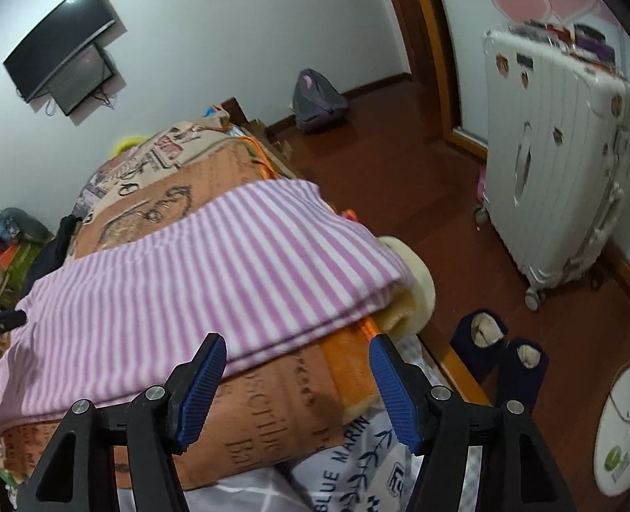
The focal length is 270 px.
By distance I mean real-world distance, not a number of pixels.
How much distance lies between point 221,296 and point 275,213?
0.331 ft

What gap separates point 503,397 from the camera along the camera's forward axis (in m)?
0.408

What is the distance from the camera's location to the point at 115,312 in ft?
0.637

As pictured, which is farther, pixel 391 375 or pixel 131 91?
pixel 131 91

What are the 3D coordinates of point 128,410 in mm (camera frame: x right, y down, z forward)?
(-53, 44, 55)

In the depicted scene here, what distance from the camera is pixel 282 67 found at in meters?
1.497

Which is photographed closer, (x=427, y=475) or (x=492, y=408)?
(x=427, y=475)

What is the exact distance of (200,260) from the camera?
23.5 cm

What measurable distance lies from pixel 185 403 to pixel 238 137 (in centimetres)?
57.2

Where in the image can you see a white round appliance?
(625, 425)

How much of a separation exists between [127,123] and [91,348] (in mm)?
1703

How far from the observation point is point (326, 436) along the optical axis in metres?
0.155

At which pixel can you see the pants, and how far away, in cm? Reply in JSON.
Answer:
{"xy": [198, 280], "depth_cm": 21.7}

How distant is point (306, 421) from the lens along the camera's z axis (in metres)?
0.149

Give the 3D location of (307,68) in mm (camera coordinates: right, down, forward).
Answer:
(-29, -1321, 1573)

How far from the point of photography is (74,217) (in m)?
0.511

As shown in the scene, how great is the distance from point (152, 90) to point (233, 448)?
181.0 centimetres

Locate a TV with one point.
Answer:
(61, 46)

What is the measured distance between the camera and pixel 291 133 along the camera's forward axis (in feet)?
5.417

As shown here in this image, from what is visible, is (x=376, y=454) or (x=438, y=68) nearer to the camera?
(x=376, y=454)

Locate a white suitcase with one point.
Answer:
(559, 166)
